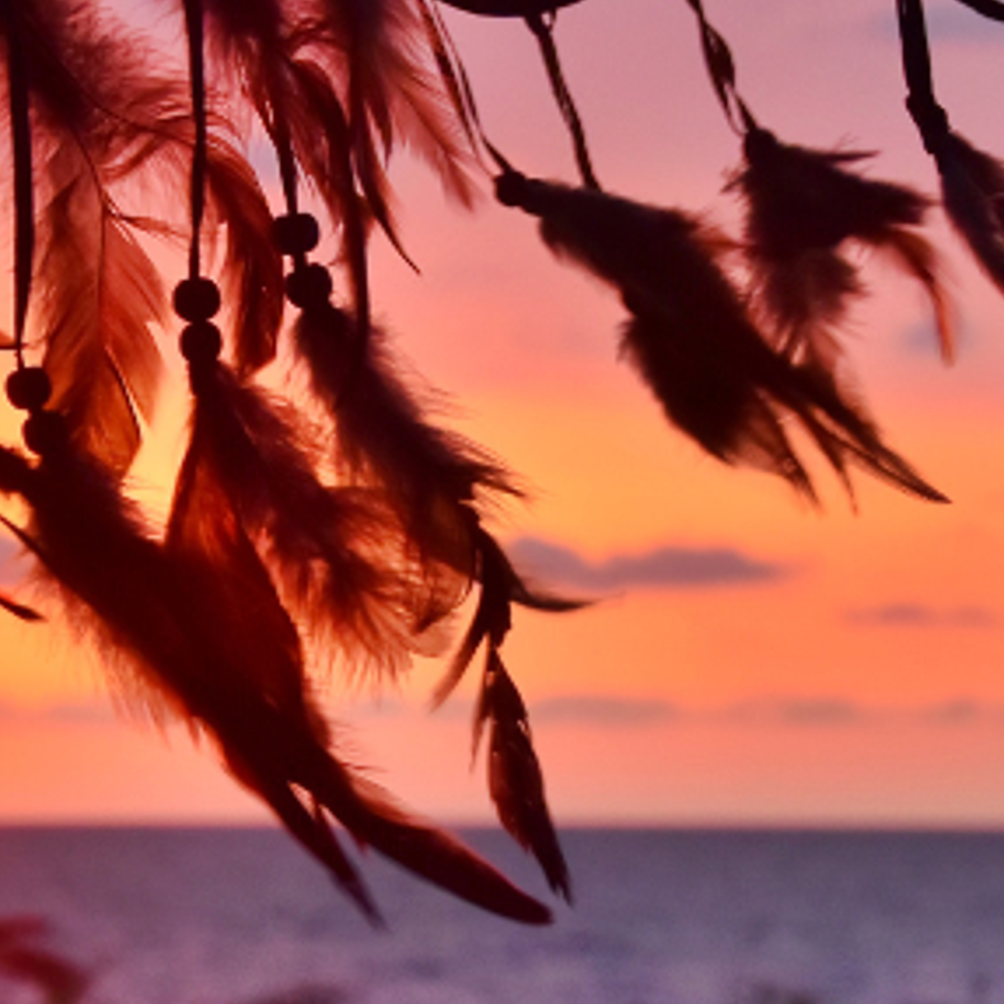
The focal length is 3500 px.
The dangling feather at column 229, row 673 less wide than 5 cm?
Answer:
yep
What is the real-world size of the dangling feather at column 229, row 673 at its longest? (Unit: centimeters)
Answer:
13.6 cm
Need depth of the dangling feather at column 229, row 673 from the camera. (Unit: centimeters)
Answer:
68.8 cm
